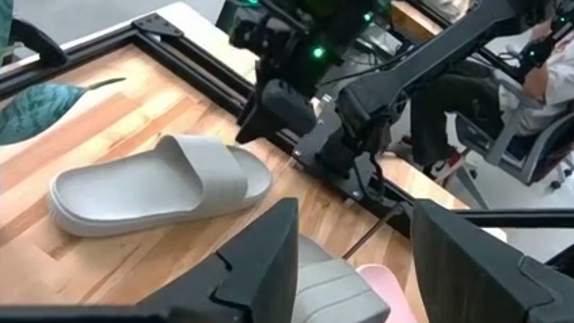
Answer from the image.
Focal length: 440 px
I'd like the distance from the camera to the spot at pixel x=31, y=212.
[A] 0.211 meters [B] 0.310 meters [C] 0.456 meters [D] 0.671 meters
C

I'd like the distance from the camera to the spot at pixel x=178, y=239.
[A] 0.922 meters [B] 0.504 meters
B

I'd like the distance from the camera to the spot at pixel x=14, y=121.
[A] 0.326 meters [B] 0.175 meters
A

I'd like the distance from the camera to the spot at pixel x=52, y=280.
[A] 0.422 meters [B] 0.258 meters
A

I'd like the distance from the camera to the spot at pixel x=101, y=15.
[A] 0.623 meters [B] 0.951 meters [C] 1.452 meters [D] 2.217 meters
D

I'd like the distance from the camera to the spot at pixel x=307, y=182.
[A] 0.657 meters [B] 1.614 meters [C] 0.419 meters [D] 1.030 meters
A

